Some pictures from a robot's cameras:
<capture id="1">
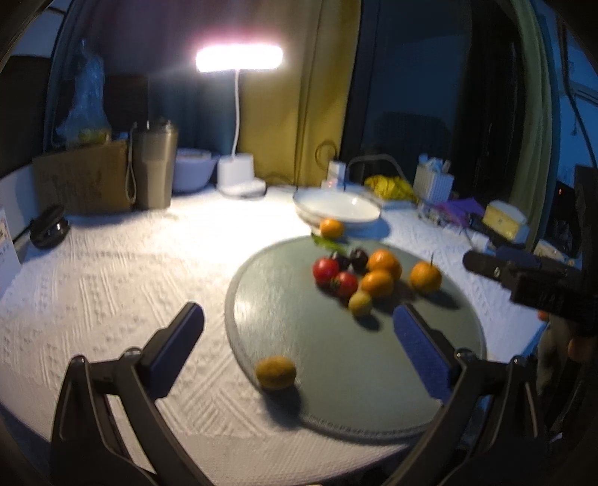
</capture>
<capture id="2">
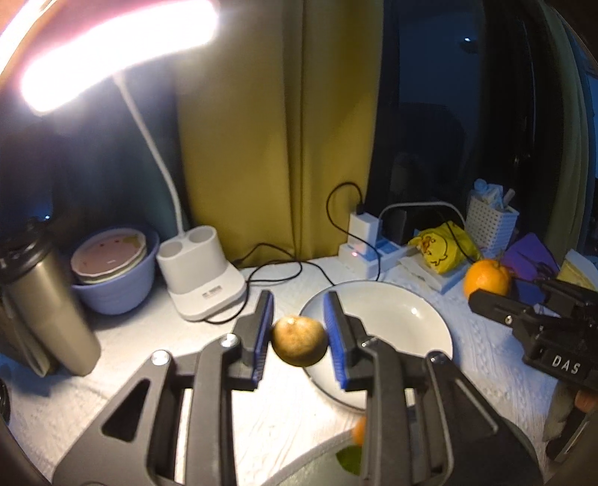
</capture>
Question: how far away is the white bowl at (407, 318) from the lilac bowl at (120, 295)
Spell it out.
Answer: thirty-five centimetres

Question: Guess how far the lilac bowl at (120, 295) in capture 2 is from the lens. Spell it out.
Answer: twenty-one centimetres

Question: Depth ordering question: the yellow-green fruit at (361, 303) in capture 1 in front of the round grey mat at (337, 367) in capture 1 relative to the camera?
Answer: no

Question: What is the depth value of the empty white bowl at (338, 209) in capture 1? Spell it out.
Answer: forty-eight centimetres

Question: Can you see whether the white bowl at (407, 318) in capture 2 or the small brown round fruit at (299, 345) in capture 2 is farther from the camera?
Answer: the white bowl

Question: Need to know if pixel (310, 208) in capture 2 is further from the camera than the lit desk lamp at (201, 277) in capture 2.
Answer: yes

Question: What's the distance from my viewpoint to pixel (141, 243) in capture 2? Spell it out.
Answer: twenty-six centimetres

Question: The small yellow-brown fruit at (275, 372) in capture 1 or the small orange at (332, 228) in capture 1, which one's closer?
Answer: the small yellow-brown fruit

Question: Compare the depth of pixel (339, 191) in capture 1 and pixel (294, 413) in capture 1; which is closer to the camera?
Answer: pixel (294, 413) in capture 1

